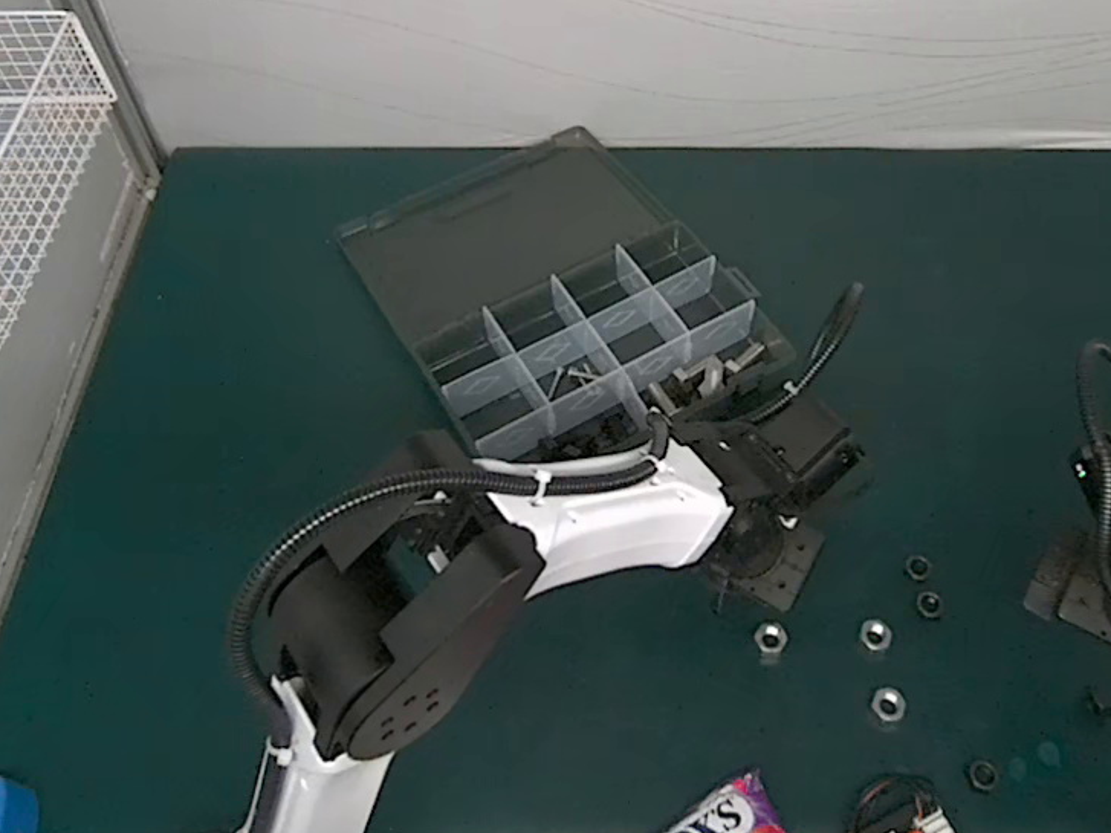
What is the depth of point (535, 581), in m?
0.50
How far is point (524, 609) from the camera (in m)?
0.51
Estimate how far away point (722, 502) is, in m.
0.65
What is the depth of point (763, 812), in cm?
79.2
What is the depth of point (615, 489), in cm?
59.8
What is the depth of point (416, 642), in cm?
49.9
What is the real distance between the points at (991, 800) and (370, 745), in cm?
52.5
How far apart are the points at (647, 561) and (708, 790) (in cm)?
29.2
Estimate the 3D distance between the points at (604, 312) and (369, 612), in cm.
54.2
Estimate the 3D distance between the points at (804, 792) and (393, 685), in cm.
43.9
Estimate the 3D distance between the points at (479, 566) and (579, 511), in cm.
7.7
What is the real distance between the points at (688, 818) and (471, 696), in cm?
33.4
